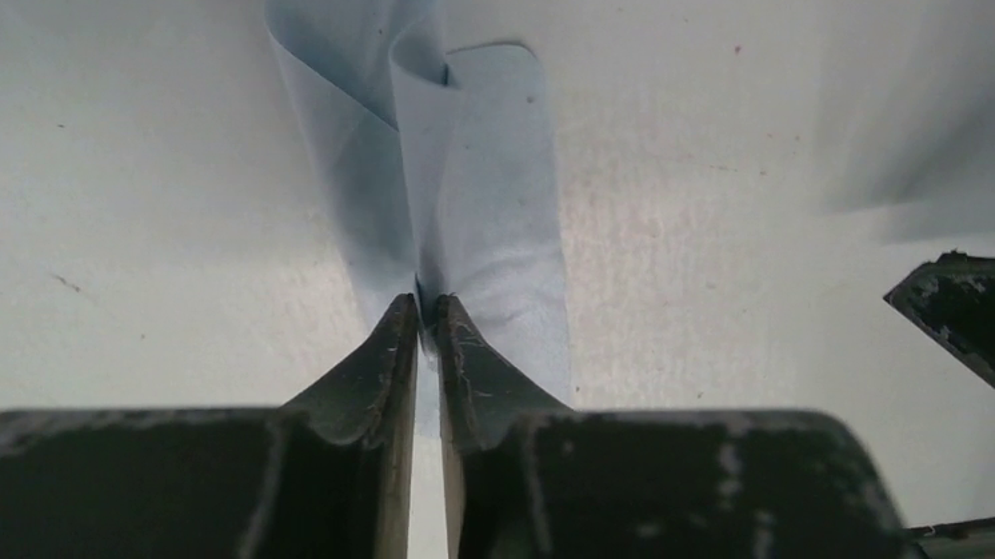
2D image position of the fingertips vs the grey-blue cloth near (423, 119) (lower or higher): Lower.
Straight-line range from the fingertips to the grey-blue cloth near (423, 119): 1.9 inches.
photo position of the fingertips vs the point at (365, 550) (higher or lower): Higher.
